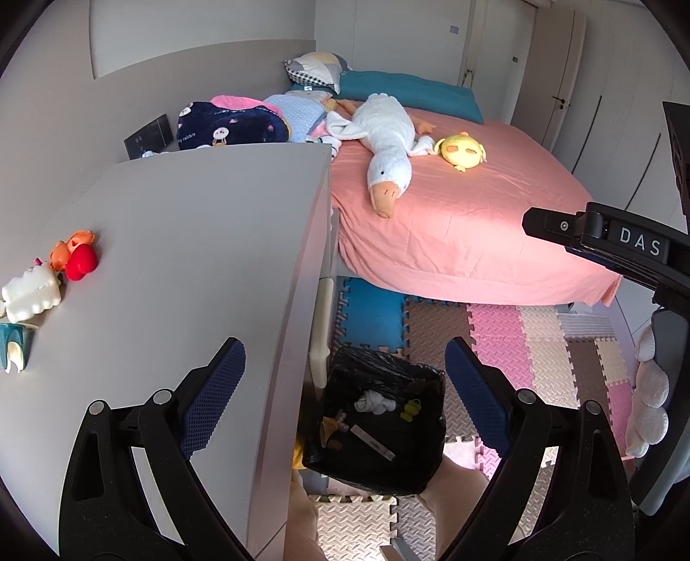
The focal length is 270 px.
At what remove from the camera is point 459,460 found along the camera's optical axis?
2.165 ft

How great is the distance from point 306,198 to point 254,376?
192mm

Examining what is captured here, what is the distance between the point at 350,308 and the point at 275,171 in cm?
79.9

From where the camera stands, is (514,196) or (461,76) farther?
(461,76)

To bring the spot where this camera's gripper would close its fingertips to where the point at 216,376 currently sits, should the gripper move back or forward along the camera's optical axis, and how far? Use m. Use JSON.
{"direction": "back", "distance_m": 0.047}

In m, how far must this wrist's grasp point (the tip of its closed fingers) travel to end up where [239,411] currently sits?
0.081

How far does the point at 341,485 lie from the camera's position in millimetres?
628

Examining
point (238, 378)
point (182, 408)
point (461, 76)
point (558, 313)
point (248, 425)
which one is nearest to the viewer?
point (182, 408)

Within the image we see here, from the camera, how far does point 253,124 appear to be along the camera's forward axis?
510 millimetres

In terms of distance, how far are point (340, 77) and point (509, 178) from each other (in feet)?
4.304

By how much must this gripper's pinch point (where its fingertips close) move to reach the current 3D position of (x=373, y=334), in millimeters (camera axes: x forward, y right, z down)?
(863, 102, 190)

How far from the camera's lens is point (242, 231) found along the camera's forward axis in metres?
0.238

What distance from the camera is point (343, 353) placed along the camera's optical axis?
2.276ft

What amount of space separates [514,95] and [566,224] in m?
4.293

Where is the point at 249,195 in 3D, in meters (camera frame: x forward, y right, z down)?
(0.276, -0.110, -0.090)

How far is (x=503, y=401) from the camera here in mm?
65

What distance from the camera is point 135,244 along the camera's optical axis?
221 mm

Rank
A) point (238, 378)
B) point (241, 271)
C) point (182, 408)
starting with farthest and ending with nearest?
point (241, 271) > point (238, 378) > point (182, 408)

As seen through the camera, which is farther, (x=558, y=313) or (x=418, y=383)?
(x=558, y=313)

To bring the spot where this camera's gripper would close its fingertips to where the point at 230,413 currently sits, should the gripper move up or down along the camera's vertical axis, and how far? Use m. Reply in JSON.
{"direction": "down", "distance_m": 0.049}

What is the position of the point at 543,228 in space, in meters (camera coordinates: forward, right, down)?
(0.119, 0.112, -0.027)

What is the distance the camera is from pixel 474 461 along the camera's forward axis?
2.142 feet

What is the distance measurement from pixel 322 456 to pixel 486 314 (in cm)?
87.9

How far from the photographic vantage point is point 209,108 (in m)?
0.512

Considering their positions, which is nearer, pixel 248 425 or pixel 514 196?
pixel 248 425

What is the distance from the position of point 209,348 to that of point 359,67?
2948mm

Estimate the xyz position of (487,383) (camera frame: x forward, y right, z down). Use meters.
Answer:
(0.073, 0.046, 0.036)
